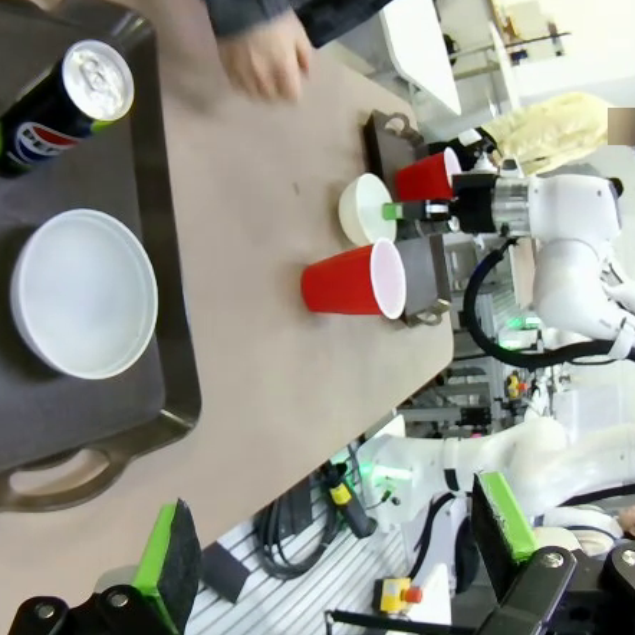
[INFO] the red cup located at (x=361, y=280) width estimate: 0.078 meters
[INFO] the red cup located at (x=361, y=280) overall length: 0.134 meters
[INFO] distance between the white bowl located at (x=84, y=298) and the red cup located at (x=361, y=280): 0.345 meters
